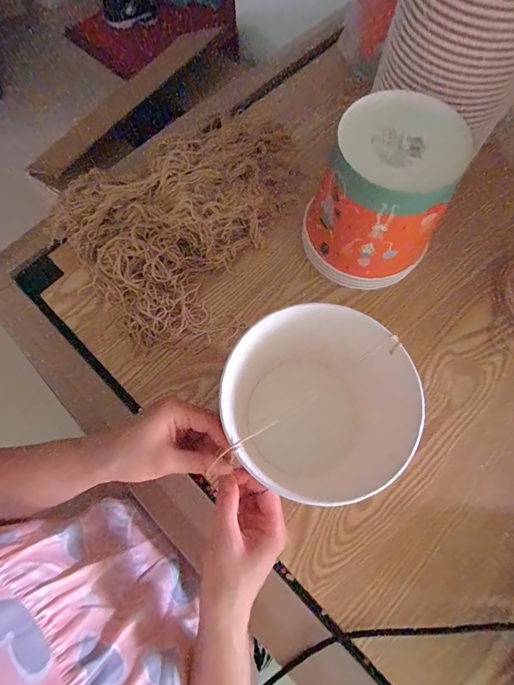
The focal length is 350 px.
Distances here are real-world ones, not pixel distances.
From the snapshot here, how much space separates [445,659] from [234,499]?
262mm

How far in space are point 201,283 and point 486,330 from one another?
36.9 centimetres

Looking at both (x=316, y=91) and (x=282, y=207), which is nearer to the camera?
(x=282, y=207)

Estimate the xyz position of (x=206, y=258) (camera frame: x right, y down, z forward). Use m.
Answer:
(-0.065, -0.110, 0.458)

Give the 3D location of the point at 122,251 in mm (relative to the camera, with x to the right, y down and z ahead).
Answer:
(-164, -112, 432)

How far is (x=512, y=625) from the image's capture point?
1.080ft

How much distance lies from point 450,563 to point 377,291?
314 millimetres

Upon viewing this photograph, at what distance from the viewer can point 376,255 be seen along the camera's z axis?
0.407 metres

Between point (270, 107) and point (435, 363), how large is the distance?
46.7 cm

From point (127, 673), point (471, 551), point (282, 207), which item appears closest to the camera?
point (127, 673)

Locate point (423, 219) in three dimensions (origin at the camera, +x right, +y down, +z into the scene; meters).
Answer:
(0.169, -0.126, 0.360)

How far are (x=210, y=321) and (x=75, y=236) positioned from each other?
0.215 m

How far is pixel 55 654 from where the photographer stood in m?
0.234

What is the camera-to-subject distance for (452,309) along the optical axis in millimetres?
462

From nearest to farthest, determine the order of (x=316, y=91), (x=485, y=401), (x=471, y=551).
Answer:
(x=471, y=551) → (x=485, y=401) → (x=316, y=91)

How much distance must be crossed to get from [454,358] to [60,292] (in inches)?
20.08

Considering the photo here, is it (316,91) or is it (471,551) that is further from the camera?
(316,91)

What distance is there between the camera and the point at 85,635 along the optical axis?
259mm

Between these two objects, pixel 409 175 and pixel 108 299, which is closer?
pixel 409 175

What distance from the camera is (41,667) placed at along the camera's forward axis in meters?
0.223

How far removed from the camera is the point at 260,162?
50.7 centimetres

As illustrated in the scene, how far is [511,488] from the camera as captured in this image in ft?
1.284

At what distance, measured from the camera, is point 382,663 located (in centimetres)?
33.1
